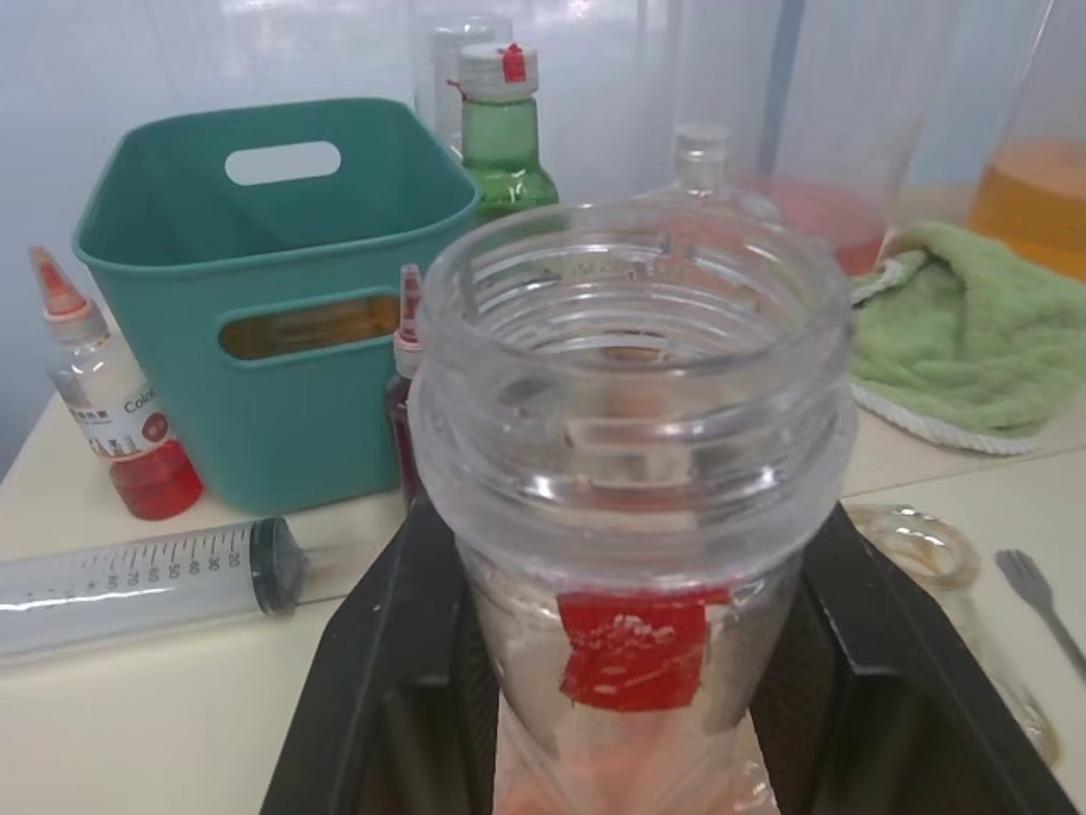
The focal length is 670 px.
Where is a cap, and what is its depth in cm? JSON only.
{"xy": [496, 72], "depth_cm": 32.5}
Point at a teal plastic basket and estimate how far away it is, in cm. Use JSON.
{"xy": [265, 445], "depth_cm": 30.7}
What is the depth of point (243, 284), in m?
0.262
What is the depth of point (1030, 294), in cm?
38.7
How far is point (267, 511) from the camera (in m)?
0.335
